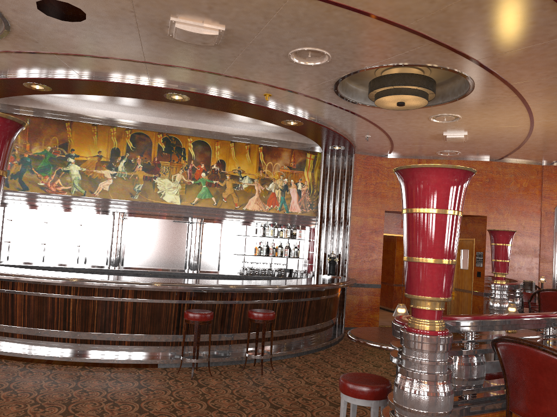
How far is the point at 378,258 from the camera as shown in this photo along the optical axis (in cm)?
989

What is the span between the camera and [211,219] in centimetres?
938

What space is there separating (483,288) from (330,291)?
3538mm

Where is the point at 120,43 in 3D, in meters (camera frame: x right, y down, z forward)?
(-1.66, -1.80, 5.06)

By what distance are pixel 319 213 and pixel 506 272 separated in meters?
3.91

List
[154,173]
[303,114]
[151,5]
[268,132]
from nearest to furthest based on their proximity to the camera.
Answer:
[151,5] < [303,114] < [154,173] < [268,132]

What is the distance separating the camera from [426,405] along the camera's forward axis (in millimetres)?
2146

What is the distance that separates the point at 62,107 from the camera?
849 cm

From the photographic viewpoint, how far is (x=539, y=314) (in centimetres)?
317

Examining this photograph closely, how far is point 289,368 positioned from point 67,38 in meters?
4.69

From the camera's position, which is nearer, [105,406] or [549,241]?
[105,406]

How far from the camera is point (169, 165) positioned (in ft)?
29.7

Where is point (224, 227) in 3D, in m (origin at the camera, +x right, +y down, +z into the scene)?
(-1.07, 0.24, 9.50)

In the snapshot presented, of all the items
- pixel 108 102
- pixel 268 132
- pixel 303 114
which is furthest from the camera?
pixel 268 132

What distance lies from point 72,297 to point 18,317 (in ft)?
2.47

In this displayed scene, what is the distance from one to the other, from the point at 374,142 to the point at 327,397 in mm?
5133

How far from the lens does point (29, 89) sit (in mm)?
6768

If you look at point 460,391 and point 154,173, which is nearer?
point 460,391

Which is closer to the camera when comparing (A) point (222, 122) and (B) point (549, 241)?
(A) point (222, 122)

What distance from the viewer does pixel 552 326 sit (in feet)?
10.6

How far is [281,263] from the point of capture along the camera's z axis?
9.81 m

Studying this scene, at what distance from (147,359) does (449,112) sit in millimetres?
5179

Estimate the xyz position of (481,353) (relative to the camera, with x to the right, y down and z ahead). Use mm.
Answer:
(1192, 814, 2838)
